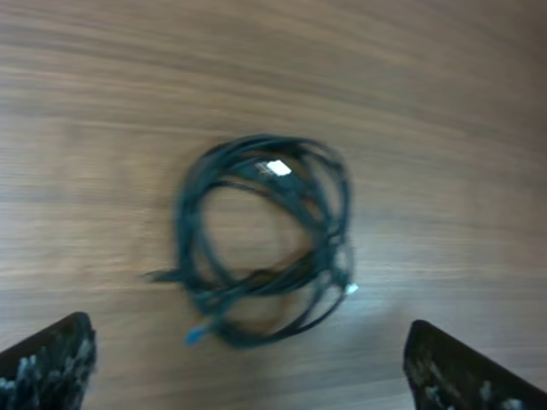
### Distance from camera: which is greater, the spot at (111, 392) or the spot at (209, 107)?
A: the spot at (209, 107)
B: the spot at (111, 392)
A: the spot at (209, 107)

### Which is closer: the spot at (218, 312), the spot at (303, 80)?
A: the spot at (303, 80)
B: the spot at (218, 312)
B: the spot at (218, 312)

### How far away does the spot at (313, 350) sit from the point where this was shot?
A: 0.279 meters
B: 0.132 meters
A: 0.279 meters

